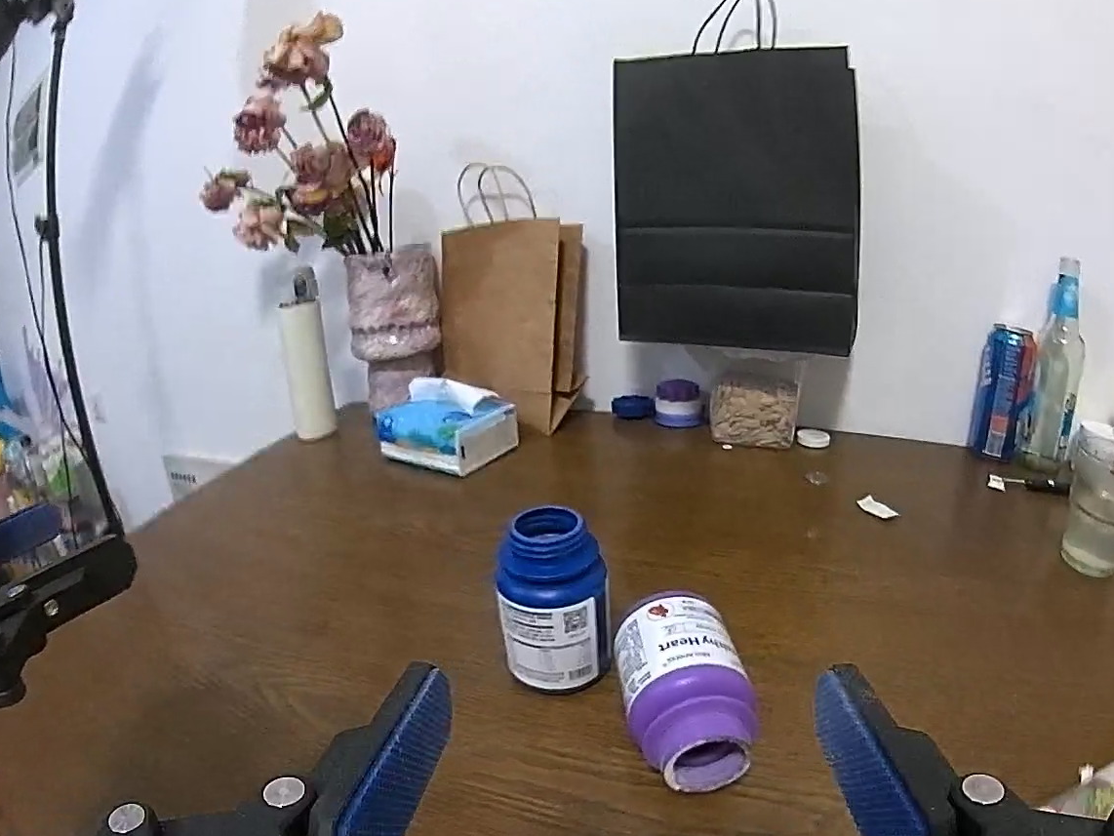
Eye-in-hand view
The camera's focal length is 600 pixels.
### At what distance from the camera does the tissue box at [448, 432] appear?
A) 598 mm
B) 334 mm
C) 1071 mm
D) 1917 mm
A)

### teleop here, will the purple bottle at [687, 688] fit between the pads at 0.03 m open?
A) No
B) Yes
A)

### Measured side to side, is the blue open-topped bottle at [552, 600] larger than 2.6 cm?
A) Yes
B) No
A)

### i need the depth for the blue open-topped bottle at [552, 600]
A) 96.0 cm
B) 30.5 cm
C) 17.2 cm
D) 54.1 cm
B)

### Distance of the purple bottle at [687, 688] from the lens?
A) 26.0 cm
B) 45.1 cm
A)

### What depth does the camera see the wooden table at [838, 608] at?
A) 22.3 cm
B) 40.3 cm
B)

